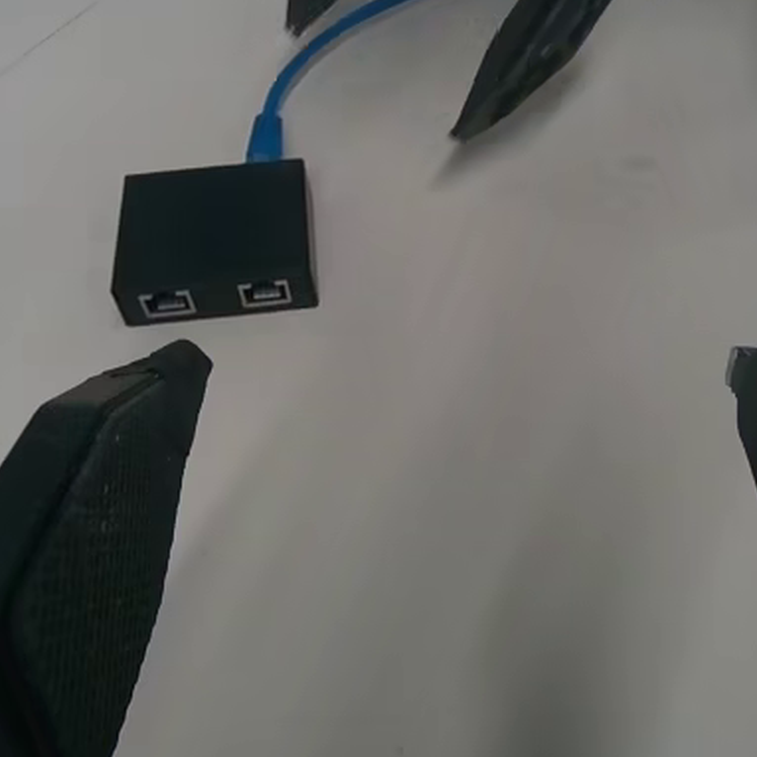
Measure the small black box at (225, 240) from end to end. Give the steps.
Physical size ≈ 5.3 cm
Edges: (117, 252), (313, 232)
Size in pixels = √((313 − 117)² + (252 − 232)²) = 197 px
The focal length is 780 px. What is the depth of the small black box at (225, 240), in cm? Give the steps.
Distance = focal length × physical size / size in pixels = 780 × 5.3 / 197 = 21.0 cm
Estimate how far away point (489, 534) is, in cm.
17.1
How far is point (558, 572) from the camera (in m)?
0.165
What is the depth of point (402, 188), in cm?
23.3
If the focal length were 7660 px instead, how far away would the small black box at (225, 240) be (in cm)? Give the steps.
Distance = focal length × physical size / size in pixels = 7660 × 5.3 / 197 = 206.1 cm
